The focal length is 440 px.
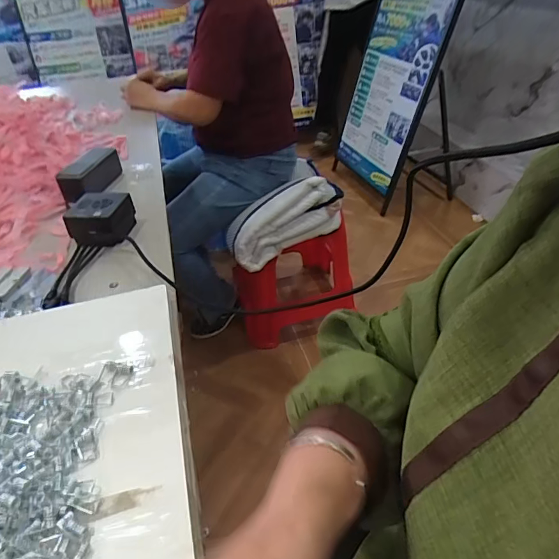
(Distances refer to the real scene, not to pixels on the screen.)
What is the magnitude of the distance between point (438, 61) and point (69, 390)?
1.802 meters

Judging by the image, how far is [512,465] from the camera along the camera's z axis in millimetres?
209

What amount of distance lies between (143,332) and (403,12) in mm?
1890

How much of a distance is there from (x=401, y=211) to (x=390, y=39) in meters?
0.756

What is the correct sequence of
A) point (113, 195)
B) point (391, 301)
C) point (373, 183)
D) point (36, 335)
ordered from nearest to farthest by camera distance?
1. point (36, 335)
2. point (113, 195)
3. point (391, 301)
4. point (373, 183)

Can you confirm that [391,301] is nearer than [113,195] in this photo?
No

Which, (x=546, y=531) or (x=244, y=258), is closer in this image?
(x=546, y=531)

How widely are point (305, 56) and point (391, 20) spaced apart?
2.509 feet

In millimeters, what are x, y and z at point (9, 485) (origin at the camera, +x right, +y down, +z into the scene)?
(-194, 148, 317)

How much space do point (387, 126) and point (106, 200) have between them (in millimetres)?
1649

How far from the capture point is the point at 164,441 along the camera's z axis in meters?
0.350

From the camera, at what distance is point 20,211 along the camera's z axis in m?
0.700

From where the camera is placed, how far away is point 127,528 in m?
0.300

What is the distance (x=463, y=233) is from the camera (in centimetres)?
192.3

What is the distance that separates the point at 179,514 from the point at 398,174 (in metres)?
1.865

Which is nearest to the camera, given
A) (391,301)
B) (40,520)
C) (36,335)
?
(40,520)

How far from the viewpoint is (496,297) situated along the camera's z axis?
230 millimetres

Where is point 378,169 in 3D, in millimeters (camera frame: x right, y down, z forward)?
(471, -522, 2086)

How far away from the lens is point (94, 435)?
0.357 meters

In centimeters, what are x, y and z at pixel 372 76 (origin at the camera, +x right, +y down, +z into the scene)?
(44.1, -95.8, 207.3)

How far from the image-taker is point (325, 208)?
3.843 feet

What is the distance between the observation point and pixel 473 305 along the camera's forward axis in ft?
0.781

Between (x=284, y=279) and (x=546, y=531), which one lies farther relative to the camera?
(x=284, y=279)
